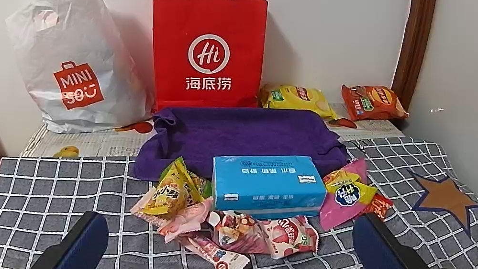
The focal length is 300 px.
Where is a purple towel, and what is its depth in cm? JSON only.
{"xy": [241, 134], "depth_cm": 60.0}
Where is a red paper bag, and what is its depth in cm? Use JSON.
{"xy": [210, 51], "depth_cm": 58.1}
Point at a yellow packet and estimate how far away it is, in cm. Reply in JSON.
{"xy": [175, 192], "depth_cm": 35.9}
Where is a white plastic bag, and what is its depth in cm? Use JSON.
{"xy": [72, 66], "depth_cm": 49.8}
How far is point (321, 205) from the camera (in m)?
0.402
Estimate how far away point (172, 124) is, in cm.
56.1
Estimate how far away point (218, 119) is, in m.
0.637
